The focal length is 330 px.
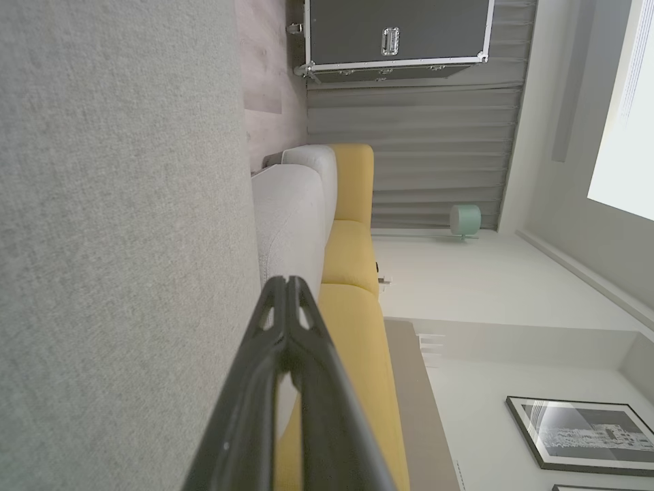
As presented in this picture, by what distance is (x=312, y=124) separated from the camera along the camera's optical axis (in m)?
3.463

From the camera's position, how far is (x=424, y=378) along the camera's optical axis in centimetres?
160.1

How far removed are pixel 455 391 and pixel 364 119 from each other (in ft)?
8.525

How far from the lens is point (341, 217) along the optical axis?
2.879 m

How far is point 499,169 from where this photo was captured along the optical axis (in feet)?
11.780

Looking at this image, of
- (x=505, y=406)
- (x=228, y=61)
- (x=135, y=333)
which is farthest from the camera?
(x=505, y=406)

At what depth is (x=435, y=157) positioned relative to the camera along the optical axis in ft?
11.640

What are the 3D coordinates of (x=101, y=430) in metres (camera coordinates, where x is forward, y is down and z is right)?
(0.124, 0.078, -0.095)

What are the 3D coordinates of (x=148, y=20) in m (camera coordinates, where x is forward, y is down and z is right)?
(0.159, -0.114, -0.090)

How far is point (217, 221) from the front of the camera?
246 mm

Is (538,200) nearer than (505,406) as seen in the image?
No

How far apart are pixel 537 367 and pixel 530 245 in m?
1.617

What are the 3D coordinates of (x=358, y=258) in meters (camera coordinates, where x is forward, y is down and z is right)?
(2.080, 0.082, 0.187)

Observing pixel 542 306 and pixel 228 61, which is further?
pixel 542 306

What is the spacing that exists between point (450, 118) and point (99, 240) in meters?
3.735

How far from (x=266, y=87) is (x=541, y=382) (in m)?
2.240

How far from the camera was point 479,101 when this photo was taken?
3.360 metres

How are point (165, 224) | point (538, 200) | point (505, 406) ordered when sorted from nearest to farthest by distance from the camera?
1. point (165, 224)
2. point (505, 406)
3. point (538, 200)

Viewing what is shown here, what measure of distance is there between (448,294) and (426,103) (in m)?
1.966

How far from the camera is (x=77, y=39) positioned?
113mm

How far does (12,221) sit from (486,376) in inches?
90.14

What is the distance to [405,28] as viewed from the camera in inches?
86.90

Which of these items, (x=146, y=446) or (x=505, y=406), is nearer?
(x=146, y=446)
